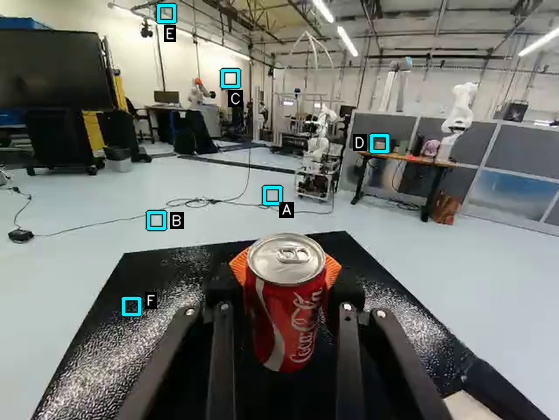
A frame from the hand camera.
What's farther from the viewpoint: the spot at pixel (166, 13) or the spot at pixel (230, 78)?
The spot at pixel (230, 78)
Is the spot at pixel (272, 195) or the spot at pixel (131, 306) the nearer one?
The spot at pixel (131, 306)
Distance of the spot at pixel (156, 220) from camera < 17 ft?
Yes
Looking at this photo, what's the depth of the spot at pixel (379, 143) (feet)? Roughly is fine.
9 ft
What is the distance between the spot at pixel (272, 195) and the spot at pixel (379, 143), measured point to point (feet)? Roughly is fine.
5 ft
